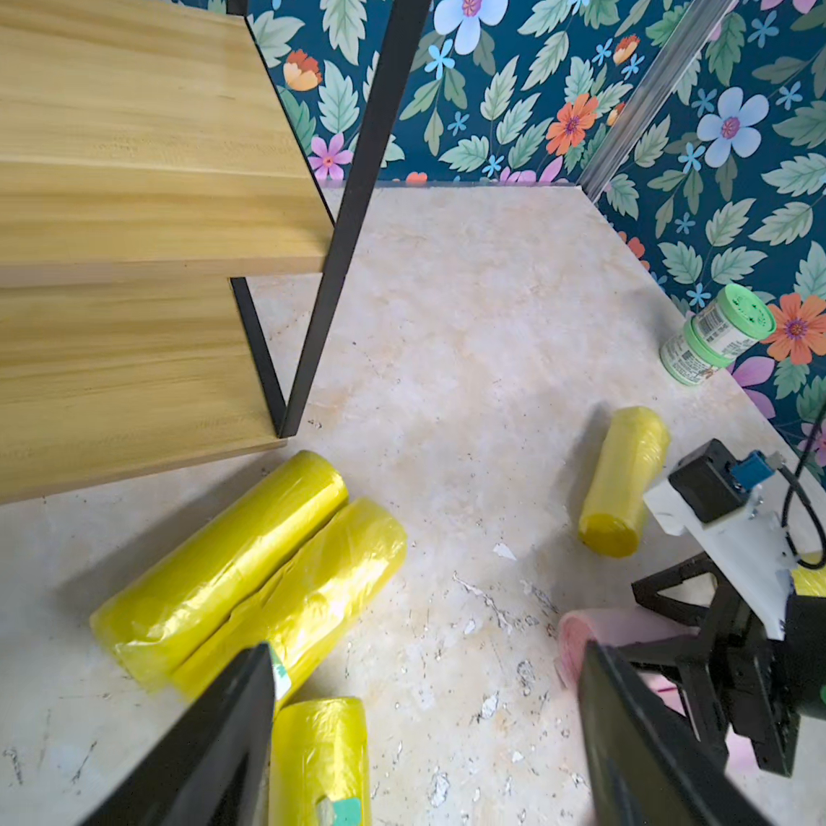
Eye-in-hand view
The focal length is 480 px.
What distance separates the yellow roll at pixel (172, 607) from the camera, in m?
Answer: 0.243 m.
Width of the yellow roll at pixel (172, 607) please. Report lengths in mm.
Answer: Maybe 44 mm.
